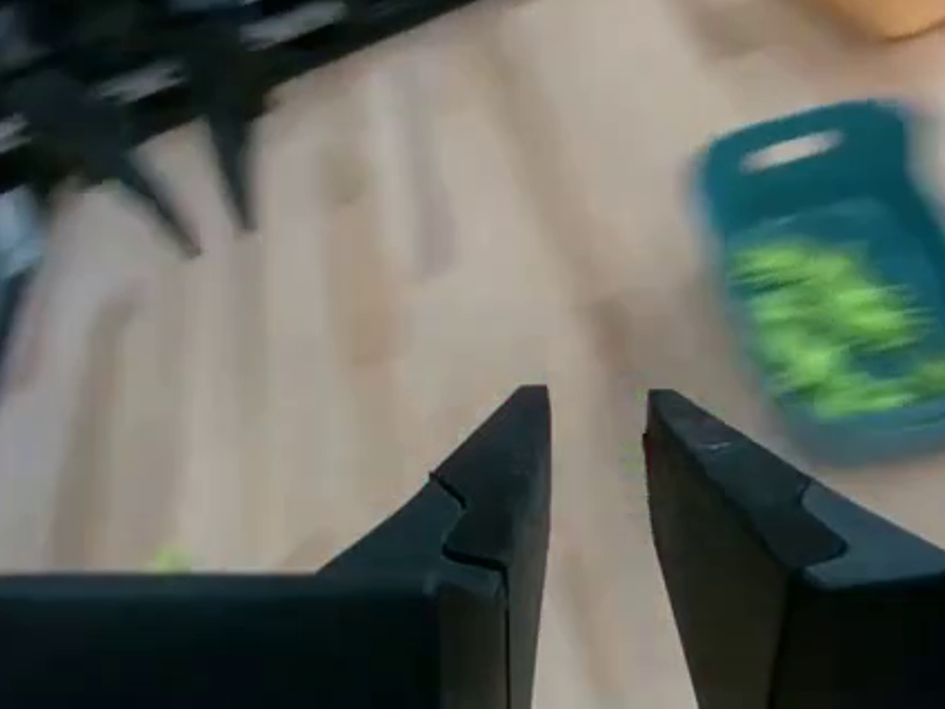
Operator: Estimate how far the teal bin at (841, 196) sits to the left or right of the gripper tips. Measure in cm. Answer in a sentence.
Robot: The lateral shift required before the jaws line up with the teal bin at (841, 196) is 13.5 centimetres right.
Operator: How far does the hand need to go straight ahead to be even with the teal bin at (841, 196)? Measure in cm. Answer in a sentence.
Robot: Projected onto the approach axis, the distance from the fingertips to the teal bin at (841, 196) comes to 25.3 centimetres.
